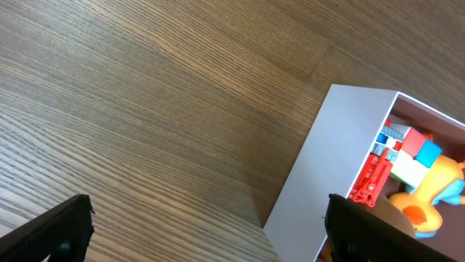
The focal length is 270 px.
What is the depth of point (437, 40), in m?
0.319
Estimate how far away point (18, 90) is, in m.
0.255
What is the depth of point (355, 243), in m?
0.077
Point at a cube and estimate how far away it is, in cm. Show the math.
Position in the image: (429, 153)
Endpoints: (422, 163), (435, 144)
Size in pixels = √((435 - 422)² + (163 - 144)²) = 23 px
True size ≈ 2.3 cm
Distance from the camera = focal length × true size / size in pixels = 270 × 2.3 / 23 = 27.0 cm
